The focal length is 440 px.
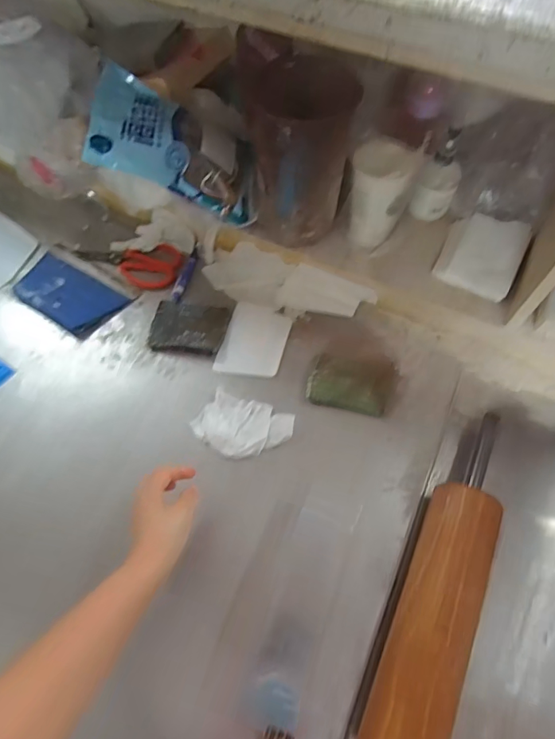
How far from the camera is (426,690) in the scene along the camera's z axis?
43.0cm

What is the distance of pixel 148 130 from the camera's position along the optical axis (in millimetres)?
629

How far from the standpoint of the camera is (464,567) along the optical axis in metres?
0.475

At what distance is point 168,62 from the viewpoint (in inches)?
31.50

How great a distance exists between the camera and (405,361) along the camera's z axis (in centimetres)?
68.4

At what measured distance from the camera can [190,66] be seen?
0.812m

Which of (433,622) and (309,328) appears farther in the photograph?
(309,328)

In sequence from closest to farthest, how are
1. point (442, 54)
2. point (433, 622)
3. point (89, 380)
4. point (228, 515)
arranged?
point (442, 54) < point (433, 622) < point (228, 515) < point (89, 380)

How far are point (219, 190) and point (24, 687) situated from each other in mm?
633

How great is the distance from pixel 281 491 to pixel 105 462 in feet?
0.816

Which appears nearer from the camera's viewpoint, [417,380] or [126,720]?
[126,720]

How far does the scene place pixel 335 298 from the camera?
714 mm

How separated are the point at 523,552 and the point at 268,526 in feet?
1.106

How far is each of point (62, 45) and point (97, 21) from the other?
40.4cm

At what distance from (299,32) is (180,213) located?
13.27 inches

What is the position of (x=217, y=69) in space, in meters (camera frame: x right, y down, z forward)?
(-0.113, -0.560, 0.831)

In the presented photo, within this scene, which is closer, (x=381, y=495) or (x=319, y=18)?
(x=319, y=18)

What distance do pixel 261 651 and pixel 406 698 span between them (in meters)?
0.159

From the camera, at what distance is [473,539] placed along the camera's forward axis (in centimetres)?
48.7

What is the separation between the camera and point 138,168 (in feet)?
2.058

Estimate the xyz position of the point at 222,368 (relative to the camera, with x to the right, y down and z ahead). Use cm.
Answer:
(-8.2, -0.1, 65.9)

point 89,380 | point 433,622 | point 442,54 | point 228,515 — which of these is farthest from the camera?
point 89,380

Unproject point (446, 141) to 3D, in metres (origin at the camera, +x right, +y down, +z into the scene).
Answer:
(0.244, -0.328, 0.640)
